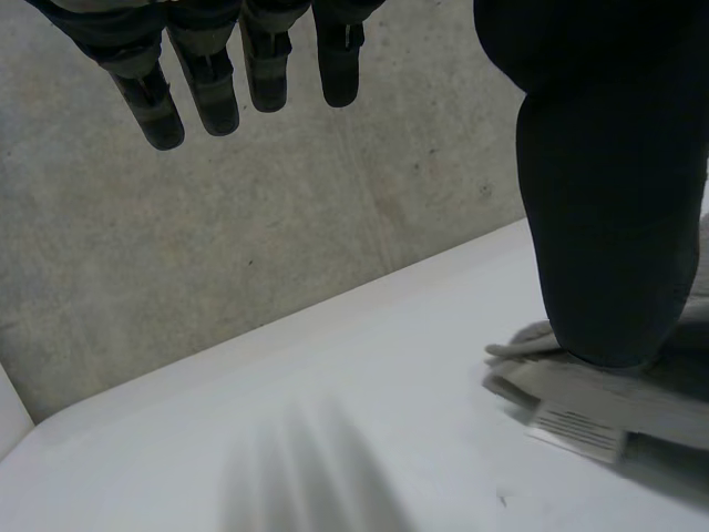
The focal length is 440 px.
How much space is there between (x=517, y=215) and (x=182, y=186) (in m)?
0.525

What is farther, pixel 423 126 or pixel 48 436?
pixel 423 126

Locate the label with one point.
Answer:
(575, 430)

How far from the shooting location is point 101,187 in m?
0.561

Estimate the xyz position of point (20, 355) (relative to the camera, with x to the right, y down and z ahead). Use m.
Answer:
(-0.433, 0.111, 0.556)

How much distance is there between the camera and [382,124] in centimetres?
65.1

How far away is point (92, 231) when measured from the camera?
0.564 m

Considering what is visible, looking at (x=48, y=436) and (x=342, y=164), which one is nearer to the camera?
(x=48, y=436)

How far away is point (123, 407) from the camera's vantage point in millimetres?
502

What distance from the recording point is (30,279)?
55.2 centimetres

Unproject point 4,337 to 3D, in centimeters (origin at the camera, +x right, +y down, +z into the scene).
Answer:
(-44.8, 8.7, 55.0)

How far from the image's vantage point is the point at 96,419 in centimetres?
49.5

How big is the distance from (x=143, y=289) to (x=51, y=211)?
14.8cm

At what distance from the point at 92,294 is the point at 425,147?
0.518 metres

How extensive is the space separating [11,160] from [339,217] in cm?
42.1

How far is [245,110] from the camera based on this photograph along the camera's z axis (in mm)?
596

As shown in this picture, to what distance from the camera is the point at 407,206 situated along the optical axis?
2.215ft
